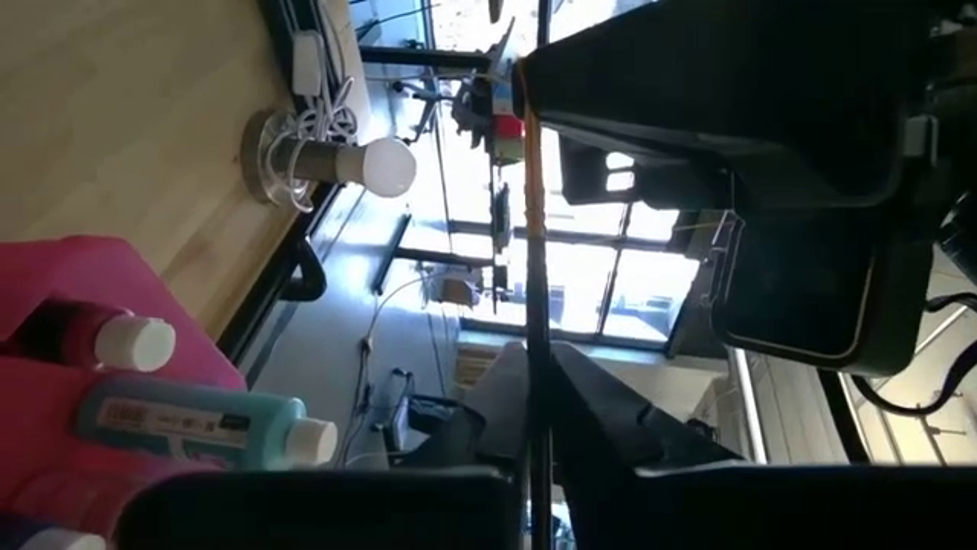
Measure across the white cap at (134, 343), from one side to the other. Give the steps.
Real span ≈ 2.5 cm
Edge pixels: (132, 369), (138, 317)
Apparent span = √((138 − 132)² + (369 − 317)²) = 52 px
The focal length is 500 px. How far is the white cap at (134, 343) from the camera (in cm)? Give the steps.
Distance from the camera = focal length × real span / apparent span = 500 × 2.5 / 52 = 24.0 cm
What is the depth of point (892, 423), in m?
2.823
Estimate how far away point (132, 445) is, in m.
0.311
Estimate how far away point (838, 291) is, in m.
0.144
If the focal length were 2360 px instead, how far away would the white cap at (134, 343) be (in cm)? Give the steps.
Distance from the camera = focal length × real span / apparent span = 2360 × 2.5 / 52 = 113.5 cm
